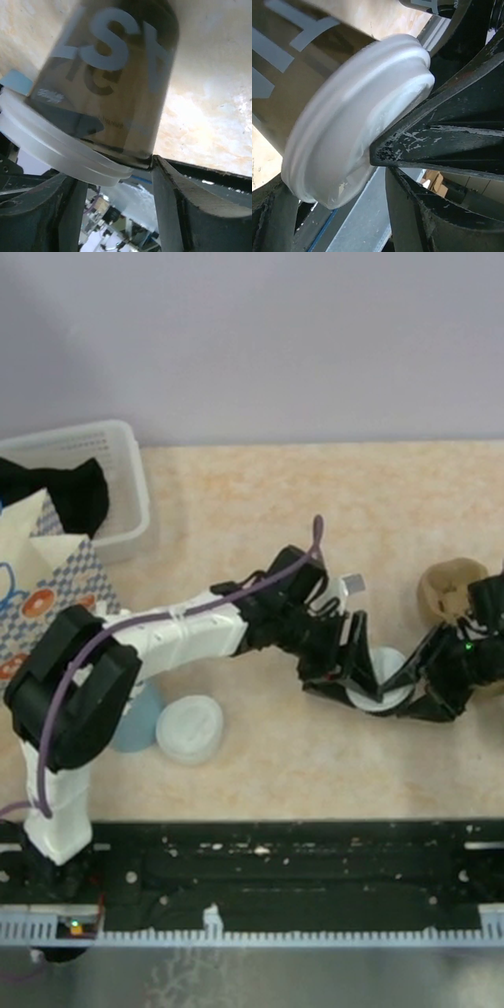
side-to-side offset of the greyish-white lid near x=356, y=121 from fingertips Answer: About 0.5 centimetres right.
